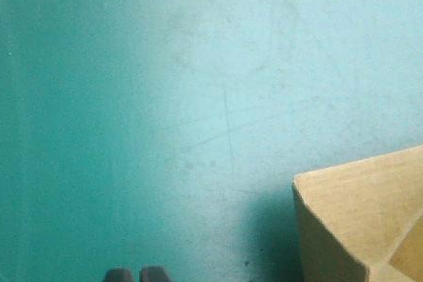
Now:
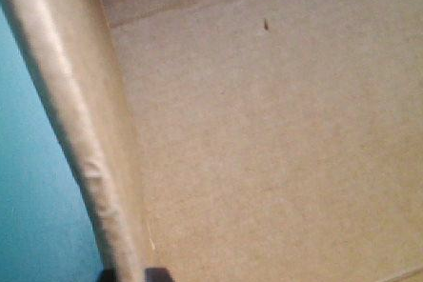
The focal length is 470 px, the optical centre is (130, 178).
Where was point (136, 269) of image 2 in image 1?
moved
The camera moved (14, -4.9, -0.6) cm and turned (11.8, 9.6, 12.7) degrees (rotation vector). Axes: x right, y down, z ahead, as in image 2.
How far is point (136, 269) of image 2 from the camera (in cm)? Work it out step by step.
Same point in image 1: it moved, so can't triangulate
Depth by eye ≈ 9.7 cm
